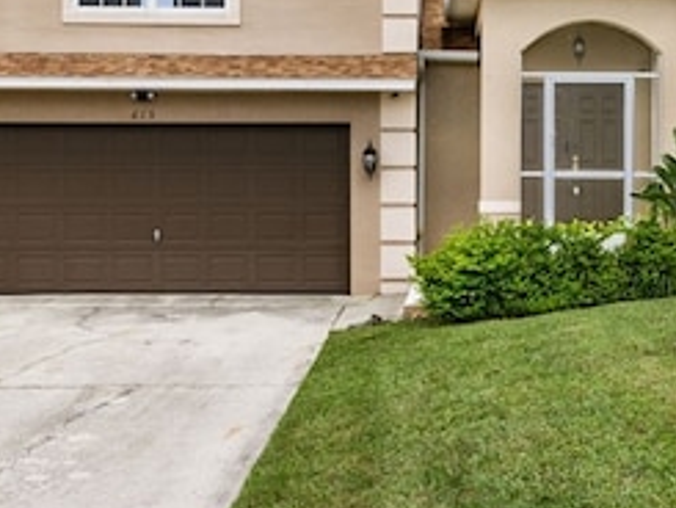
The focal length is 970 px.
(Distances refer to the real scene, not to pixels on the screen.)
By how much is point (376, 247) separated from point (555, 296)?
3.80 m

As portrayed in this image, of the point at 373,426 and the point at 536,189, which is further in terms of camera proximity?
the point at 536,189

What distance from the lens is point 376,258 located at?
13243 mm

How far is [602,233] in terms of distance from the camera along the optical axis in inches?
401

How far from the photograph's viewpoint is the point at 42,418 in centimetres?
755

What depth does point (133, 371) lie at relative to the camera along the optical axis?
8911 millimetres

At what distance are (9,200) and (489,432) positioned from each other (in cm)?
989

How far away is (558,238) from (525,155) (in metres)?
3.53

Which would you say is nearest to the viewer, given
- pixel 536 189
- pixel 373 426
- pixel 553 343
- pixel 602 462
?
pixel 602 462

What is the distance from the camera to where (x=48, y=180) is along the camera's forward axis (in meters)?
13.9

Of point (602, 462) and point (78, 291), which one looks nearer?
point (602, 462)

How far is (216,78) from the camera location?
1276cm

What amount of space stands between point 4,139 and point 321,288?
4.66 m

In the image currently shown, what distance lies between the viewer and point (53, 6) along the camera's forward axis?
13.7m

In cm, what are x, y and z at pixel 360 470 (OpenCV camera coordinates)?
(15, 122, 564)

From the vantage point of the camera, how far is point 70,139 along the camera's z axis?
45.1 ft

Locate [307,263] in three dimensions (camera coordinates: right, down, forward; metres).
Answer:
(-0.36, 0.12, 13.47)

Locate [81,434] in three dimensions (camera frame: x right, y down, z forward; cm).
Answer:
(-169, 121, 709)

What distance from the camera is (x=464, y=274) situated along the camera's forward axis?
9732mm

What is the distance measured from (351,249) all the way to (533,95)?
3.30 metres

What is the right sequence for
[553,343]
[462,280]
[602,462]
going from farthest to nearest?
[462,280] → [553,343] → [602,462]

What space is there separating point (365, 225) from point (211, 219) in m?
2.11

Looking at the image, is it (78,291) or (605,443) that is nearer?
(605,443)
